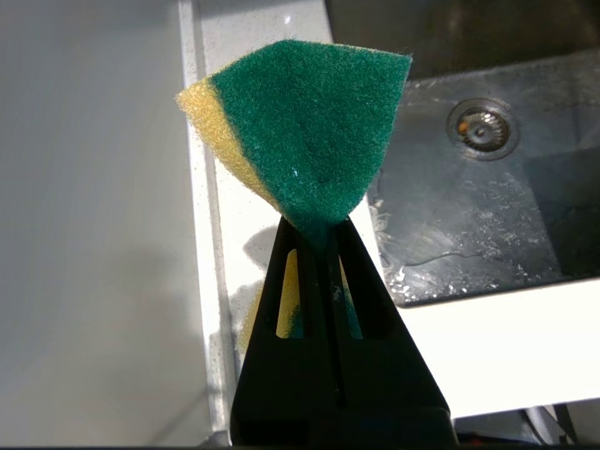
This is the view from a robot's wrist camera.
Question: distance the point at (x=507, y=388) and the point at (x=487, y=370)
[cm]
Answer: 2.2 cm.

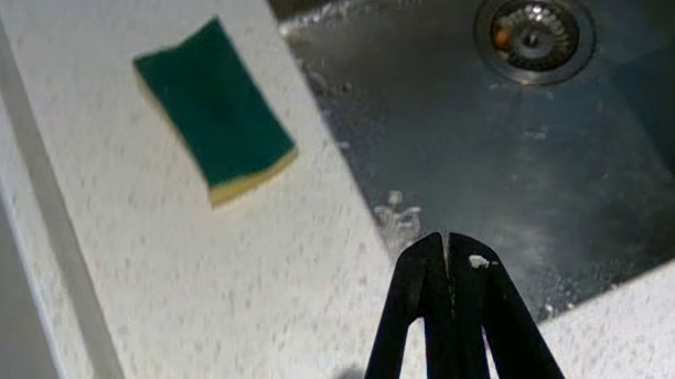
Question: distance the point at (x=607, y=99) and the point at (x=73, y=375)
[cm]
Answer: 56.5 cm.

